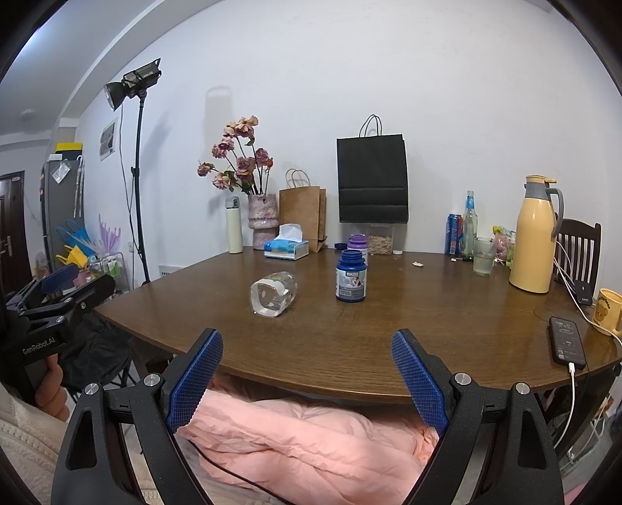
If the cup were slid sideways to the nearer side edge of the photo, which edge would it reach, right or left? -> right
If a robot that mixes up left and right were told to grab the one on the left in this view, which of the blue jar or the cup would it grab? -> the cup
